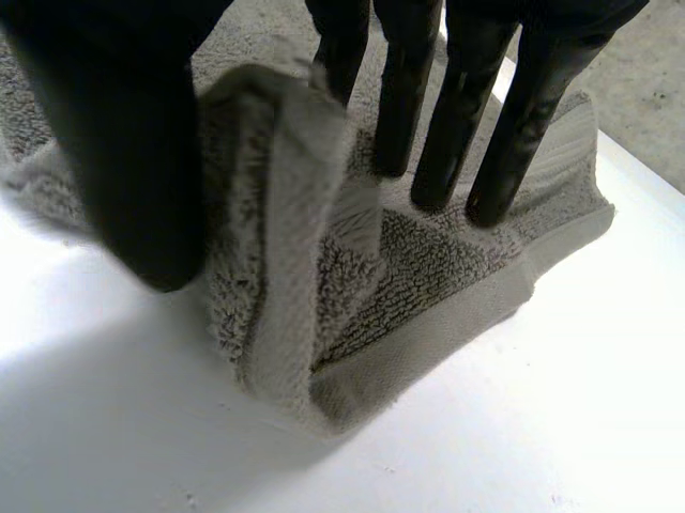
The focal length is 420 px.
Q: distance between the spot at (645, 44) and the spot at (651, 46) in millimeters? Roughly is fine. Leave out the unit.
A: 7
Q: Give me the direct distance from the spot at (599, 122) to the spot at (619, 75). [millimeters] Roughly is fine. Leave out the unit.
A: 67
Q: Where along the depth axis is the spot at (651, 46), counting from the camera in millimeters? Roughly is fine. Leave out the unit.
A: 572
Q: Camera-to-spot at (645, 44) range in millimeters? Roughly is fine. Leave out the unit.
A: 575
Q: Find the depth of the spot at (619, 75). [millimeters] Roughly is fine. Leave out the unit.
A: 603
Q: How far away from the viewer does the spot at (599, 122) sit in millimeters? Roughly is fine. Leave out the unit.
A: 634
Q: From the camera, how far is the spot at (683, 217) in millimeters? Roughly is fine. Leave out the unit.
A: 526
